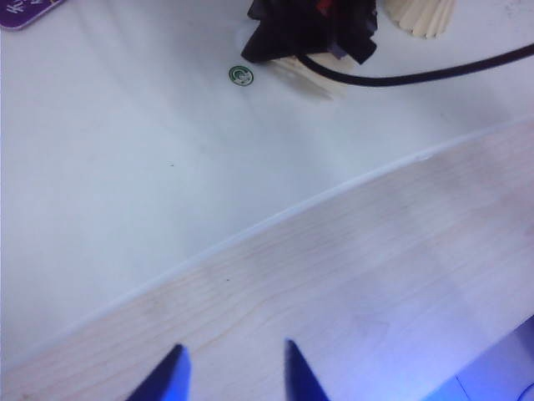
<question>What's the z-distance of the purple card at (13, 18) from the camera?
(1) 24.0 cm
(2) 35.4 cm</question>
<answer>(1)</answer>
<question>Q: lateral offset of the purple card at (13, 18) from the end effector's fingertips.
(1) 15.8 cm right
(2) 15.8 cm left</question>
<answer>(2)</answer>
